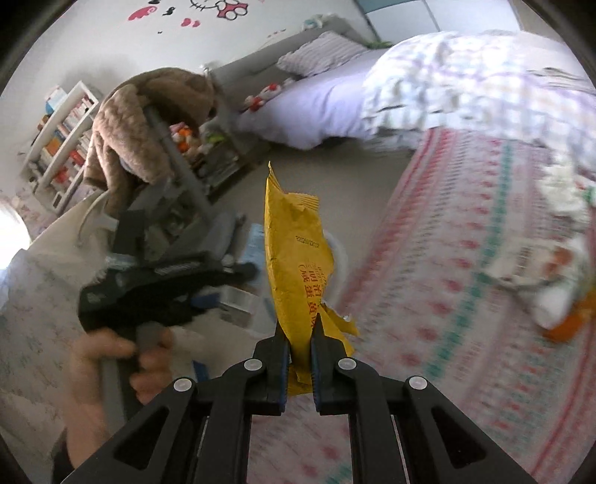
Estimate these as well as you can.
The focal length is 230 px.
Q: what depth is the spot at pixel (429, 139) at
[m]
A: Depth: 0.320 m.
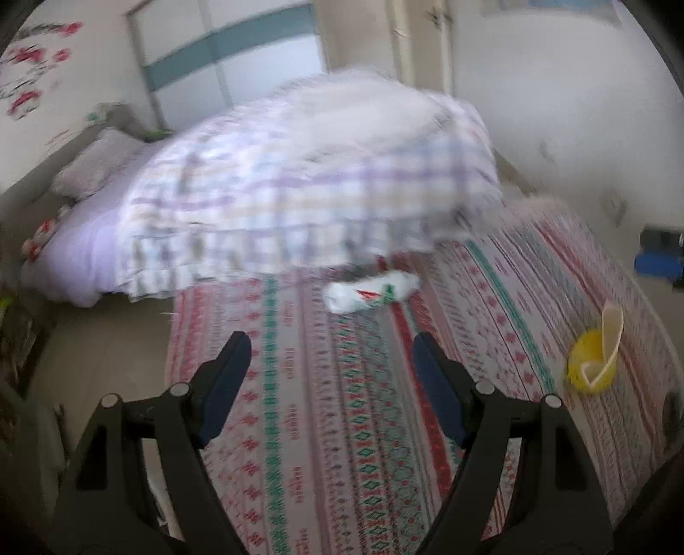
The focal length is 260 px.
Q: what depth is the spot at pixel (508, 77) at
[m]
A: Depth: 0.792 m.
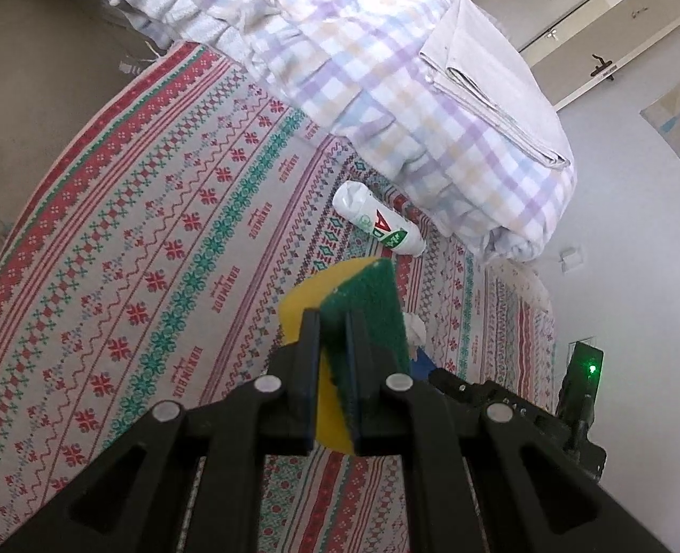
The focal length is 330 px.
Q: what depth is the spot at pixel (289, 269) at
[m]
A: Depth: 0.275 m.
